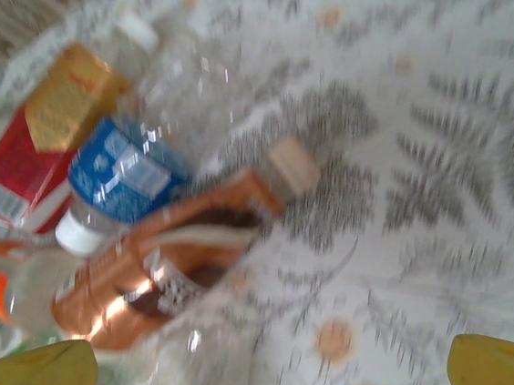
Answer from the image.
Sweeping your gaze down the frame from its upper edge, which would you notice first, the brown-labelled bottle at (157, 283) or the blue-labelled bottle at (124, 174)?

the blue-labelled bottle

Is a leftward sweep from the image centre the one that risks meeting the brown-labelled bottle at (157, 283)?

yes

